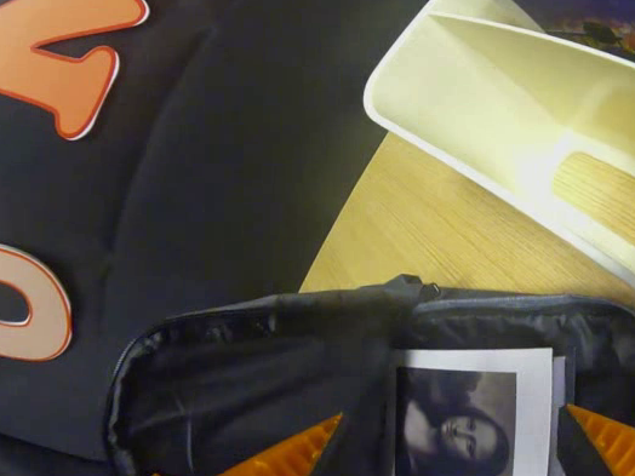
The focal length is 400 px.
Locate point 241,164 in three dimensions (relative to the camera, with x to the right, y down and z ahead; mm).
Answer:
(-107, -112, 514)

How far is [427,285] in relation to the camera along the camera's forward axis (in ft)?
1.20

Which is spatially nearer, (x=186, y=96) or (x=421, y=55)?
(x=421, y=55)

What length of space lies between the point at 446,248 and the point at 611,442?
314 millimetres

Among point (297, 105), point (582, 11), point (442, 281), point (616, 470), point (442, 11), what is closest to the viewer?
point (616, 470)

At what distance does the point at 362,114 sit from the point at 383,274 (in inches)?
10.37

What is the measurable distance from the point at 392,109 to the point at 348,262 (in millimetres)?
360

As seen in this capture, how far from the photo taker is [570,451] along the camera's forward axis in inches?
3.72

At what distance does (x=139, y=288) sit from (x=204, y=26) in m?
0.41

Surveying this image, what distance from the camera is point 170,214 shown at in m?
0.52

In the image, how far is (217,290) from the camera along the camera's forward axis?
61.0cm

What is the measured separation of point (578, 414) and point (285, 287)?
0.59 metres

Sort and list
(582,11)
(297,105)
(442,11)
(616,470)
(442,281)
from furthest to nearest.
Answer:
1. (297,105)
2. (442,281)
3. (442,11)
4. (582,11)
5. (616,470)

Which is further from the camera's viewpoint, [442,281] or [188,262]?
[188,262]

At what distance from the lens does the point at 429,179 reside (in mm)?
445

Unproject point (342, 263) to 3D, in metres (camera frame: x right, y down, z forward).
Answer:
(0.037, 0.043, 0.577)

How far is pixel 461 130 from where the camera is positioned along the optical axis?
247mm

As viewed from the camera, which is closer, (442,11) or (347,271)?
(442,11)

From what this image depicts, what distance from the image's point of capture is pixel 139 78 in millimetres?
383

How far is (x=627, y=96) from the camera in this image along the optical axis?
0.447 ft

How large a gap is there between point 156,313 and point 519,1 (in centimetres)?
61.3

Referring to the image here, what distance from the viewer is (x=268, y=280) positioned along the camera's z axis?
653mm

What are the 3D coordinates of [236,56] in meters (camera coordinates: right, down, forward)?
(-0.114, -0.243, 0.417)
